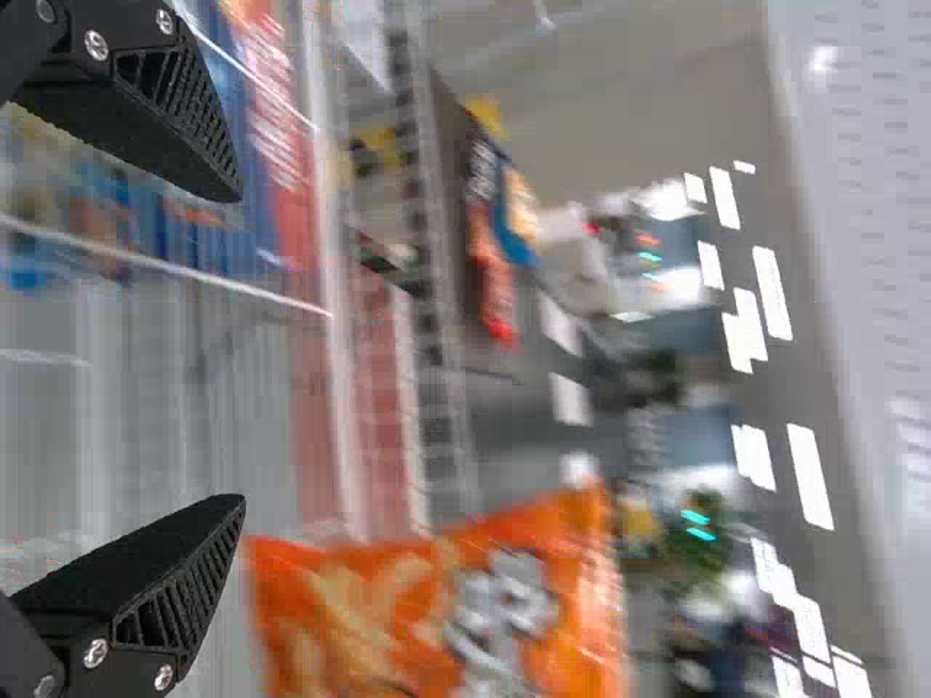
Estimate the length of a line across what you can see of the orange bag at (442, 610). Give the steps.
True span ≈ 21.5 cm
Edge pixels: (258, 631), (618, 591)
Span in the image = √((618 − 258)² + (631 − 591)²) = 362 px
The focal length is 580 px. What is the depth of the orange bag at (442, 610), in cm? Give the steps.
Distance = focal length × true span ÷ span in the image = 580 × 21.5 ÷ 362 = 34.4 cm
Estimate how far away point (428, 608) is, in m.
0.320
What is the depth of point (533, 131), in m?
1.856
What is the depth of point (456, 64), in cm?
182.8
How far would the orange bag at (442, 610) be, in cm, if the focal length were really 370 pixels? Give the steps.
Distance = focal length × true span ÷ span in the image = 370 × 21.5 ÷ 362 = 22.0 cm
